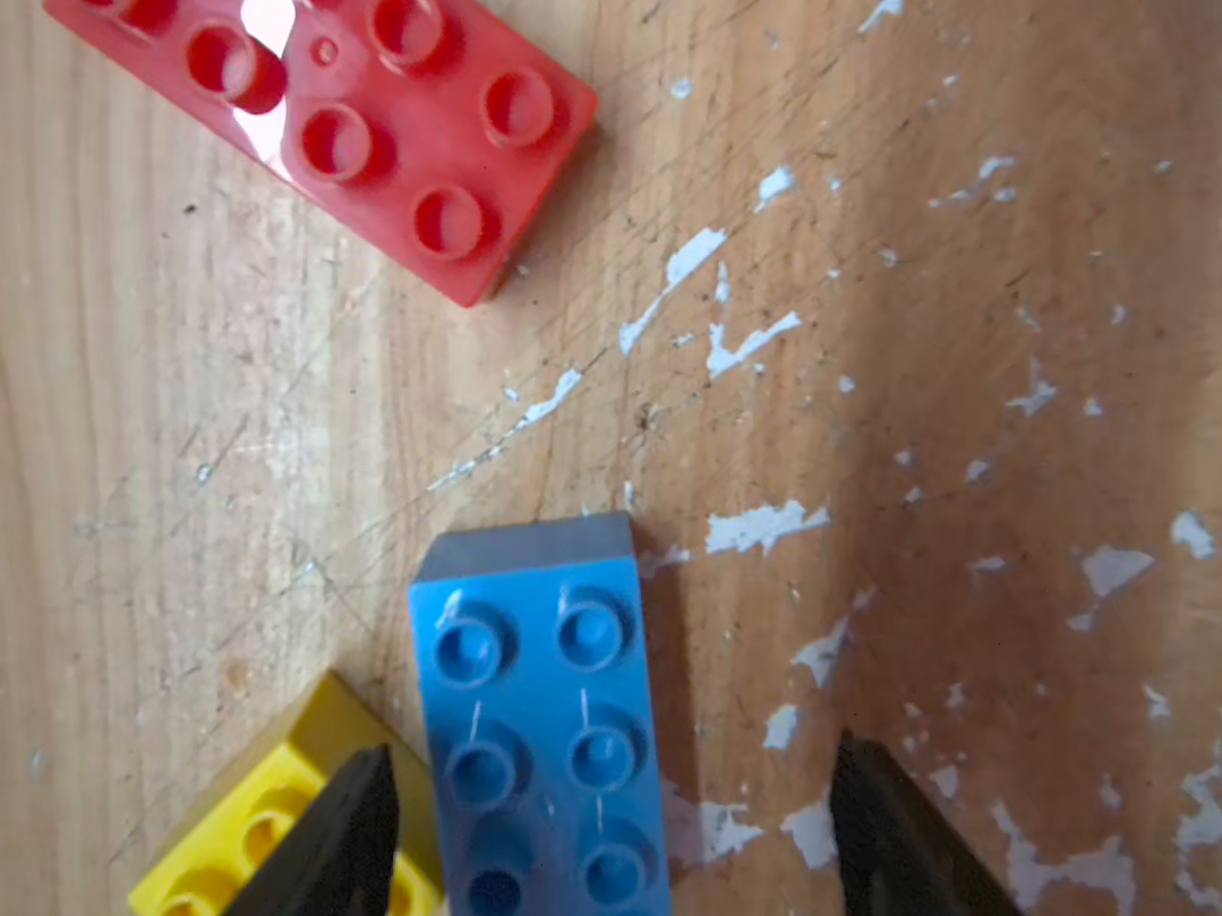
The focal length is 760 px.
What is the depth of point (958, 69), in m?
0.12
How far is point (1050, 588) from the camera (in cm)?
13.2
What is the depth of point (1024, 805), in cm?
13.6
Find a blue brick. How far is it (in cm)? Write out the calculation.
Location: (550, 786)
Endpoints: (433, 791), (658, 766)
Span in pixels = sqrt((658 - 433)^2 + (791 - 766)^2) = 226 px
Physical span ≈ 3.1 cm
Distance = focal length * physical span / span in pixels = 760 * 3.1 / 226 = 10.4 cm
